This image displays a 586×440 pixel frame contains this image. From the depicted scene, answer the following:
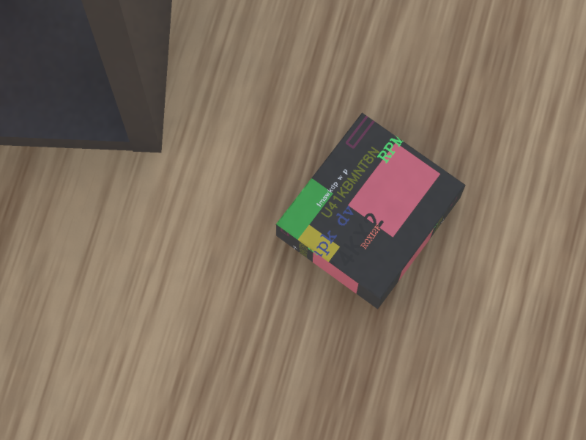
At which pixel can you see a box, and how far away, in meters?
(369,210), 0.807 meters

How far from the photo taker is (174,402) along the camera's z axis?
2.648 feet

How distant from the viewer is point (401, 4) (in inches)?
34.19

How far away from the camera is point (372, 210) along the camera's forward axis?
0.807 meters

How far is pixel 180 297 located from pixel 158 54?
5.36 inches

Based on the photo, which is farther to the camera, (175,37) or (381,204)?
(175,37)

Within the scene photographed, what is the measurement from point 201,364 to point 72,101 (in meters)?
0.167

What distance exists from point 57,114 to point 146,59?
105mm

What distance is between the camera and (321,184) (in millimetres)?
810

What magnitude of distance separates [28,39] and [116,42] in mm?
179

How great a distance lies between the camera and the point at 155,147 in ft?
2.741

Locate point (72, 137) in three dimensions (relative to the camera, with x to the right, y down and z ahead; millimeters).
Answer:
(-125, -47, 829)

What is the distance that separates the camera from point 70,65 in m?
0.841

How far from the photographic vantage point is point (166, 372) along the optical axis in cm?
81.1

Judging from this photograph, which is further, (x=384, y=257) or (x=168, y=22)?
(x=168, y=22)

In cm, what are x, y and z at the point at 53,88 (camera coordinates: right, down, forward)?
(-13.7, -7.5, 83.7)

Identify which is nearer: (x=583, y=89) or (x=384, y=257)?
(x=384, y=257)

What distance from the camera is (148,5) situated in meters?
0.746
